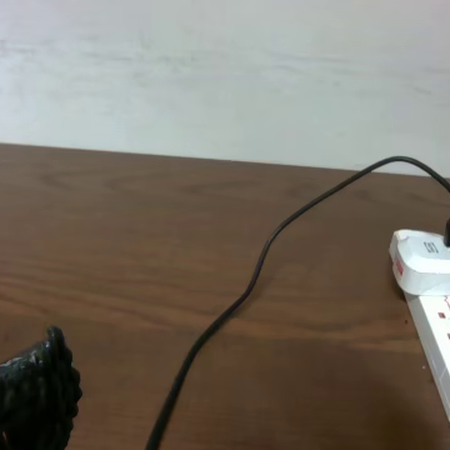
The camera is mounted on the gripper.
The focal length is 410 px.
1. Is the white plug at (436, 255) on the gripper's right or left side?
right
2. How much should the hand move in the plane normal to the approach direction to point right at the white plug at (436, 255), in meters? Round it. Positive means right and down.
[0.14, 0.09]
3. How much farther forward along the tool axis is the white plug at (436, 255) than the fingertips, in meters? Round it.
0.22
